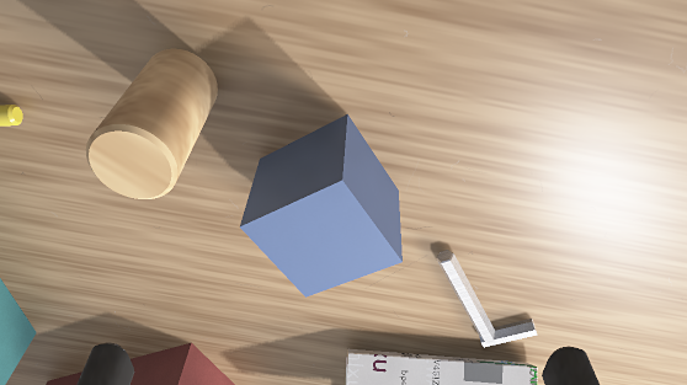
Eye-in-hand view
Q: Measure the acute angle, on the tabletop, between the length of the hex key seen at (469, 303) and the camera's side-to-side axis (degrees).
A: 63 degrees.
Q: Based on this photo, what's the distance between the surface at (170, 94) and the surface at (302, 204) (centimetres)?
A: 4.9 cm.
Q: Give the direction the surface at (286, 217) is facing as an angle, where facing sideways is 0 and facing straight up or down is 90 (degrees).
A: 90 degrees.
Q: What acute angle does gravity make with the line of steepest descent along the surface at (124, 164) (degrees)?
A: 90 degrees.
